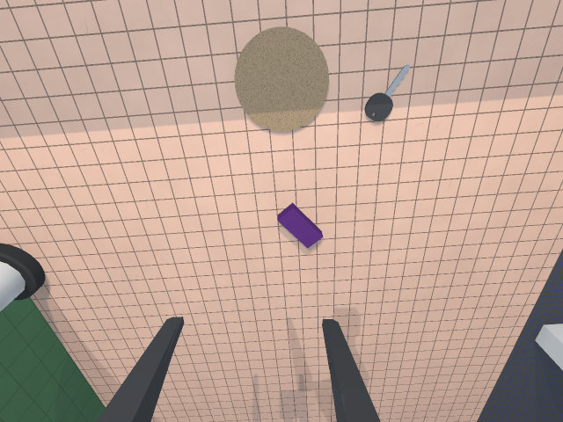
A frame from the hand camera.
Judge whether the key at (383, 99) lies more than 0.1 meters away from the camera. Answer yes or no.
Yes.
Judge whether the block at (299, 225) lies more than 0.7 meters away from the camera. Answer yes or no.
No.
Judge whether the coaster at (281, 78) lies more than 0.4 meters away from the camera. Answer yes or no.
No.
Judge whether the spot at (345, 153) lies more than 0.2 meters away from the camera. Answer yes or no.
Yes.
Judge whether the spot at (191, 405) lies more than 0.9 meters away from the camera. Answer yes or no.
No.
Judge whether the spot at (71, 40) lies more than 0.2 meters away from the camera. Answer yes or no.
Yes.
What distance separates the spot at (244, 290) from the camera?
Approx. 0.424 meters.
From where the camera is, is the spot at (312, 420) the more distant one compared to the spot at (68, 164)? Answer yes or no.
Yes.
